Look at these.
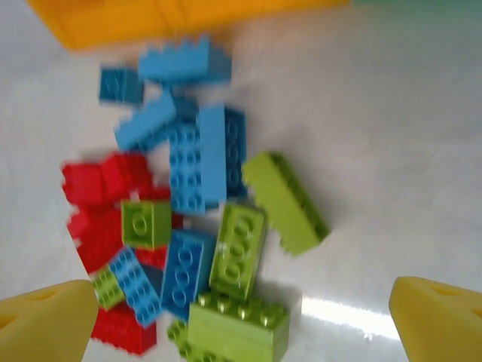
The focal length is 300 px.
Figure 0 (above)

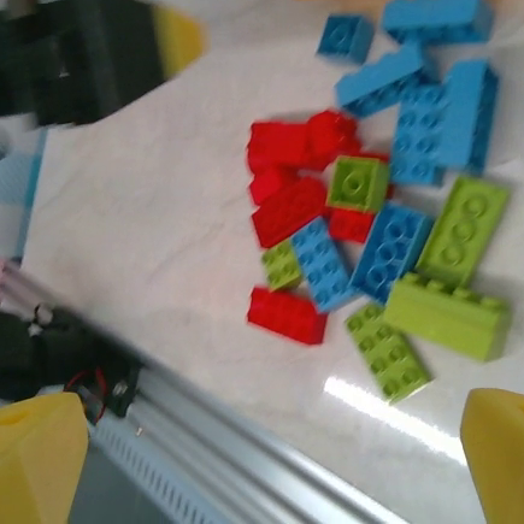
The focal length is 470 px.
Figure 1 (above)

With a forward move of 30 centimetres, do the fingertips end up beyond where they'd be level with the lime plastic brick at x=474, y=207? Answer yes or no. Yes
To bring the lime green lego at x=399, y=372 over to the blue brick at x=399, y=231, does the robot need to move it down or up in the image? Up
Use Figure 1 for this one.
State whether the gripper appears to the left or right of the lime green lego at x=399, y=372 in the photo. Left
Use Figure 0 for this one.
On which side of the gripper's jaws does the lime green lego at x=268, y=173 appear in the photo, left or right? Right
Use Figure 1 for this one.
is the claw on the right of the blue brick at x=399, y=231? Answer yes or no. No
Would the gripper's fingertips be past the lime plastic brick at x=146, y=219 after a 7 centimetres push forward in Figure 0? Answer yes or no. No
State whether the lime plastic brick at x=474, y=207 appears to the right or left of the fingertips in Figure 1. Right
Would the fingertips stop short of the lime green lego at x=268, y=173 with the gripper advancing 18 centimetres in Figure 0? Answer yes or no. No
